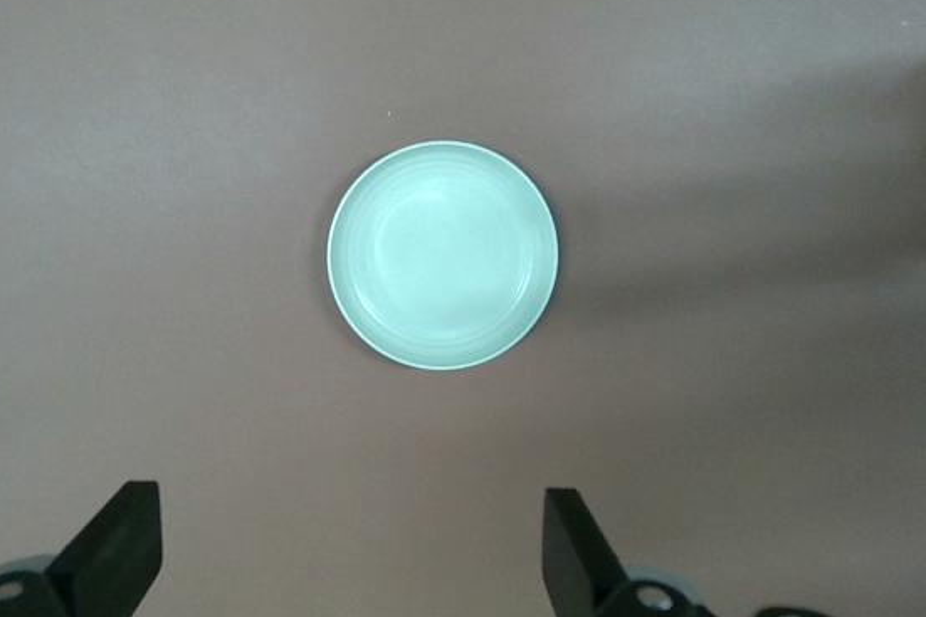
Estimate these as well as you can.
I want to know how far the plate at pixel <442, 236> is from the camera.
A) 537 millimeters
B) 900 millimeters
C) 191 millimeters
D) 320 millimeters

A) 537 millimeters

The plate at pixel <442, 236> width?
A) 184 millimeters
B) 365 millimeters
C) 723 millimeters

A) 184 millimeters

